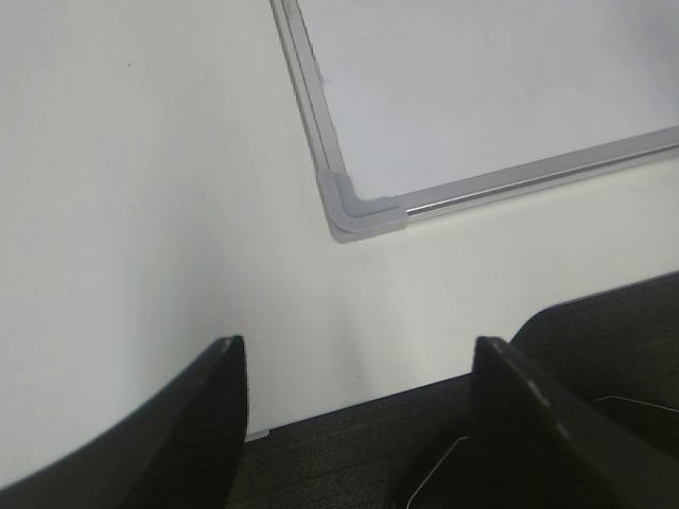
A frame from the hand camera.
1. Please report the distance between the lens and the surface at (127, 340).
315 millimeters.
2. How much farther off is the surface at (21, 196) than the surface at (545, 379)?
249 millimeters.
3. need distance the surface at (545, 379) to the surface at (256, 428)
231 millimeters.
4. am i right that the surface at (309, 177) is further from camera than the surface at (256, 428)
Yes.
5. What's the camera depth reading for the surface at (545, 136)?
341 millimeters.
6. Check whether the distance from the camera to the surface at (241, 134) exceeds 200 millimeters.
Yes.
